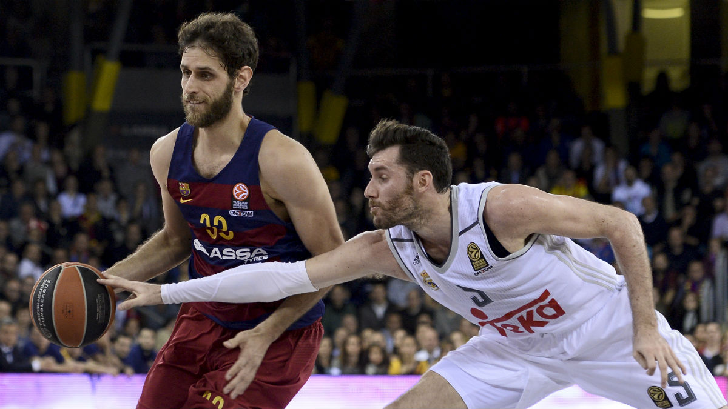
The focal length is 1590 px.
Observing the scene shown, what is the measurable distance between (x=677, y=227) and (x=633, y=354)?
12.4 m

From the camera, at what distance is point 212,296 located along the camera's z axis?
672 cm

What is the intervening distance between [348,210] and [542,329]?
14.4 metres

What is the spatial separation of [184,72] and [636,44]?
748 inches

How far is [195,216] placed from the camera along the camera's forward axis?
6844mm

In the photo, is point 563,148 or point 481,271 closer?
point 481,271

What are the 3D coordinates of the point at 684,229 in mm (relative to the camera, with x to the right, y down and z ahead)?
(3754, 299, 18703)

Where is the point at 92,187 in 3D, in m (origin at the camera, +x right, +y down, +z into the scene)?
(-3.67, -0.23, 21.55)

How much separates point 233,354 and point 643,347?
1.71 metres

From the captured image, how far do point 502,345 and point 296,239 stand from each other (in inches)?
47.1

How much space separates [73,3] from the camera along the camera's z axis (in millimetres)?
24281

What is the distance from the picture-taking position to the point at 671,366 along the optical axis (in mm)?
6266

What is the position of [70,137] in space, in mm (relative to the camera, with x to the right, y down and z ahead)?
(-4494, -1020, 24375)

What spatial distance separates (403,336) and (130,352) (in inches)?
111

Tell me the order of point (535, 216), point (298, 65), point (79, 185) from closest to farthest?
point (535, 216) < point (79, 185) < point (298, 65)

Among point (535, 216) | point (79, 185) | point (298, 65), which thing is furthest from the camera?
point (298, 65)

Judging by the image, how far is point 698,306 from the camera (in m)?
16.6

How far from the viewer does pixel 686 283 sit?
1742cm

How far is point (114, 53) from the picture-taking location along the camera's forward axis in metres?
24.0

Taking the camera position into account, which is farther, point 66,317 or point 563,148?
point 563,148

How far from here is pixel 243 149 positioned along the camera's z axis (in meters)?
6.71

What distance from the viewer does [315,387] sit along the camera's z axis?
12.0 m
